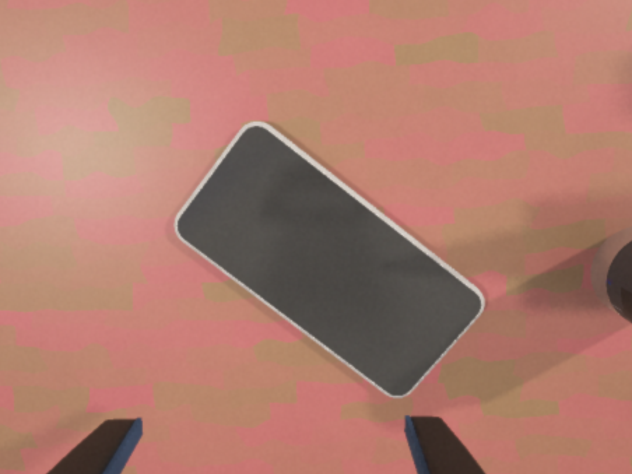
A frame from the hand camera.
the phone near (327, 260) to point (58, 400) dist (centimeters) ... 16.8
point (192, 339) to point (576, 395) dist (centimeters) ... 20.3
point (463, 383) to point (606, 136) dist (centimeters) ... 14.3
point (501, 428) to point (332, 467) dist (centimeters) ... 9.3
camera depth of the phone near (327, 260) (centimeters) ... 25.4
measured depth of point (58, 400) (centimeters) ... 28.4
